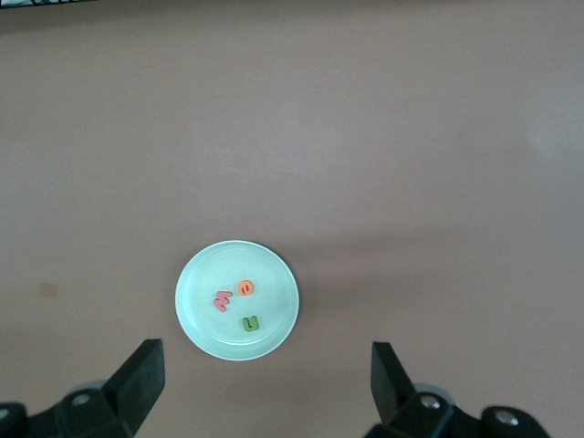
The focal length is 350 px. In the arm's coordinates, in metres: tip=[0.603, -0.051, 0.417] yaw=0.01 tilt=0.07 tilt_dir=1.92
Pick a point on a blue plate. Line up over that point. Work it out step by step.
Blue plate: at (234, 324)
Spot straight below the gripper: (291, 243)
Error right in the picture ≈ -0.096 m
Error up in the picture ≈ -0.135 m
Picture right, in the arm's axes = (cos(yaw), sin(yaw)) = (cos(0.01), sin(0.01)) = (1.000, 0.010)
Picture up, in the arm's axes = (-sin(yaw), cos(yaw)) = (-0.010, 1.000)
Move = error right · picture right + error up · picture up = -0.096 · (1.000, 0.010) + (-0.135) · (-0.010, 1.000) = (-0.095, -0.136) m
Goal = tip + move = (0.603, -0.051) + (-0.095, -0.136) = (0.508, -0.187) m
Length of the move = √((-0.095)² + (-0.136)²) = 0.166 m
Lined up already (within 0.02 m)? 0.166 ≥ 0.02, so no
